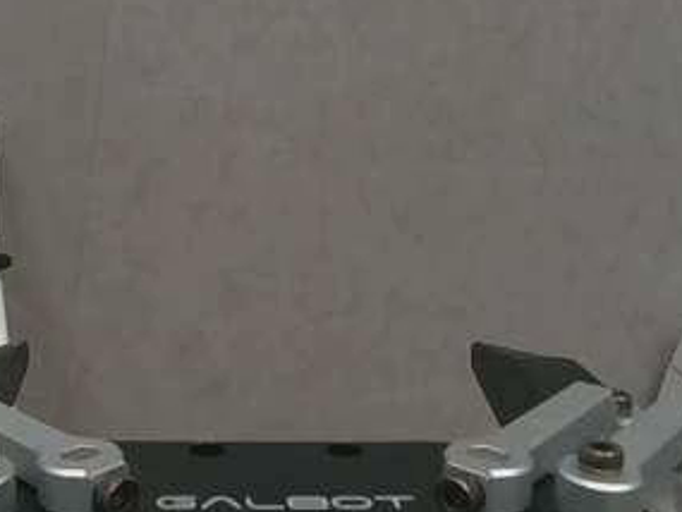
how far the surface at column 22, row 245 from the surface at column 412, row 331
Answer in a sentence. From the surface at column 22, row 245 to the surface at column 412, row 331 it is 36.6cm.
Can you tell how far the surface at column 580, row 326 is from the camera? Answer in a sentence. The camera is separated from the surface at column 580, row 326 by 95.8cm.
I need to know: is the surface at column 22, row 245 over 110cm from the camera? Nope.
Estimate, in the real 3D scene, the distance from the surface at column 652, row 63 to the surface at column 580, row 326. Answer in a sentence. The surface at column 652, row 63 and the surface at column 580, row 326 sit about 26.1cm from each other.
